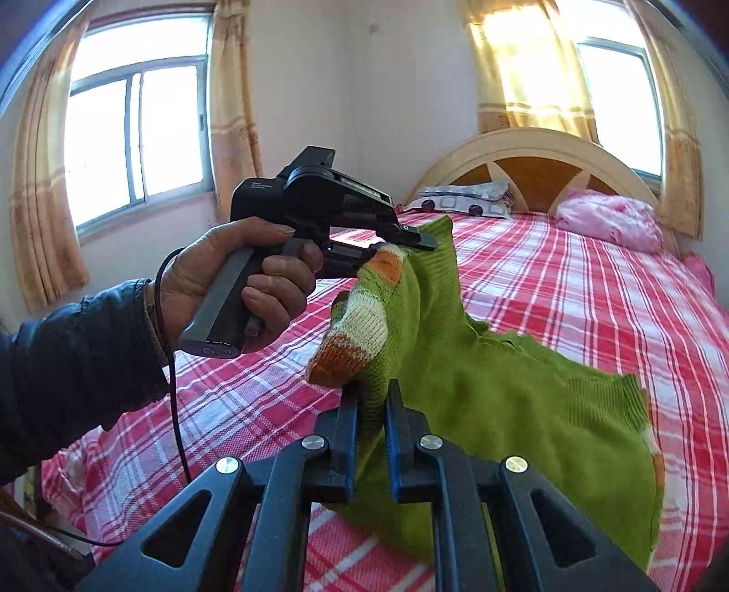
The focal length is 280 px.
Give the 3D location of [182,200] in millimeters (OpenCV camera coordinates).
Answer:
(-1040, -642, 1241)

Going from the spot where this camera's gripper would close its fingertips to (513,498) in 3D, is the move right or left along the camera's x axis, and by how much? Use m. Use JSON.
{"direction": "right", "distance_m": 0.034}

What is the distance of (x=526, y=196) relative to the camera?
136.2 centimetres

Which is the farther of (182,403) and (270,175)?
(270,175)

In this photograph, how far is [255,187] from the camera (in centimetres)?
17.0

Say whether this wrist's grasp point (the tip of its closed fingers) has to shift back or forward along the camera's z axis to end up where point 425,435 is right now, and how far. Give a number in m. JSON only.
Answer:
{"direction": "back", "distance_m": 0.051}

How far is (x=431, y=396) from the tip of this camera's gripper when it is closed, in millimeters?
129

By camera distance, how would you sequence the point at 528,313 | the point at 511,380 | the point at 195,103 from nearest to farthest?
the point at 511,380, the point at 528,313, the point at 195,103

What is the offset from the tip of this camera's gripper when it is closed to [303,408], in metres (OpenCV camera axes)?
(-0.065, 0.061, 0.139)

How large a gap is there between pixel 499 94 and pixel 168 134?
1.989 metres

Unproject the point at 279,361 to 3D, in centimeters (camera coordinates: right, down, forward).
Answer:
(-11.4, 6.4, 35.0)

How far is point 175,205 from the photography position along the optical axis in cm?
121.6

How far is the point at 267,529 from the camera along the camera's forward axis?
0.137 feet

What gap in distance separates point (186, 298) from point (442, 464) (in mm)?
169

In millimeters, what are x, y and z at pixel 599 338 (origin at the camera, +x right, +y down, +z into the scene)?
(342, 37, 303)

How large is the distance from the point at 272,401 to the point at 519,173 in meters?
1.720

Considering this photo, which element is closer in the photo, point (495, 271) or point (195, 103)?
point (495, 271)

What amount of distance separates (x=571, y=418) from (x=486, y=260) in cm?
52.2

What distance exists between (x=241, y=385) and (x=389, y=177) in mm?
2018

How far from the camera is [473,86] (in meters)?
1.265

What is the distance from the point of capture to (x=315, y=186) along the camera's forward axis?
0.175m

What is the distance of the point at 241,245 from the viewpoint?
0.174 m

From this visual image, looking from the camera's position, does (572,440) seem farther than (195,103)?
No

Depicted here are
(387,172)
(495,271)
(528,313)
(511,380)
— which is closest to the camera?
(511,380)

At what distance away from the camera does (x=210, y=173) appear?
4.378 ft

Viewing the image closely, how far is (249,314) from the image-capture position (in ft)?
0.521

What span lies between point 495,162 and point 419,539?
5.952 feet
